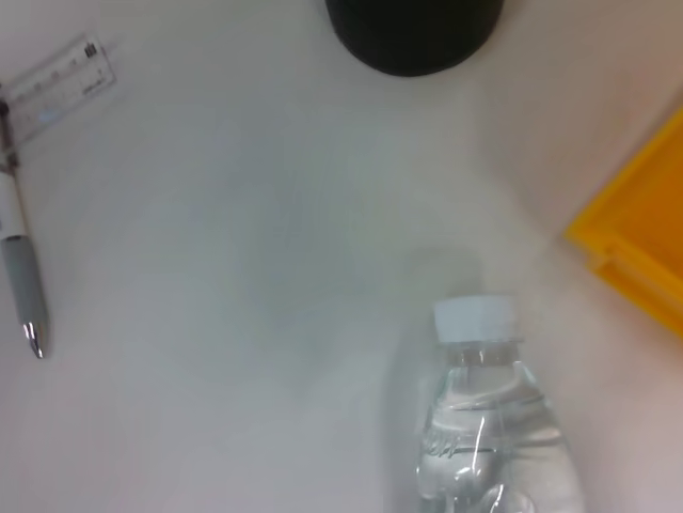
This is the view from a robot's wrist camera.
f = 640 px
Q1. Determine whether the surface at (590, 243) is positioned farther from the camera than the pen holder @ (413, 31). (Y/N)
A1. N.

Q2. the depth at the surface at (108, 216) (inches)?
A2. 11.7 inches from the camera.

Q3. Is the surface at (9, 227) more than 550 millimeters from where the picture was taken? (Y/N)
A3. N.

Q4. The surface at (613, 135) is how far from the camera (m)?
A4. It's 0.276 meters away.

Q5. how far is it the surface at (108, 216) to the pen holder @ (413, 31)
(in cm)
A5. Looks like 15.8 centimeters.

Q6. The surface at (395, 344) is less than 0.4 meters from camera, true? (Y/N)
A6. Y.

